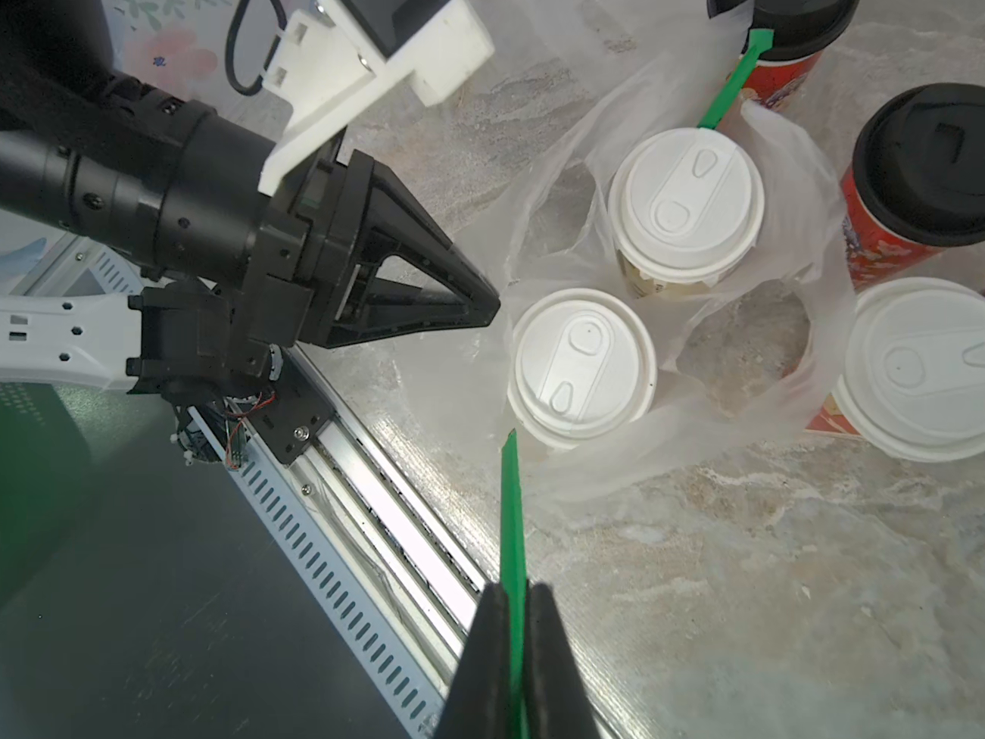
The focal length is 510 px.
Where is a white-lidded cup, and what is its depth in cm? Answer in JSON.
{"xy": [582, 381], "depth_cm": 28.8}
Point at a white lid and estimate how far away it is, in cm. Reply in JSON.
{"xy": [688, 201], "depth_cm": 29.7}
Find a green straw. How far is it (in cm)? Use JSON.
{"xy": [749, 59], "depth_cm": 27.8}
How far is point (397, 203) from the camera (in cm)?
21.1
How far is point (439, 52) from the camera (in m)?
0.169
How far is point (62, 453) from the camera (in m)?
0.552
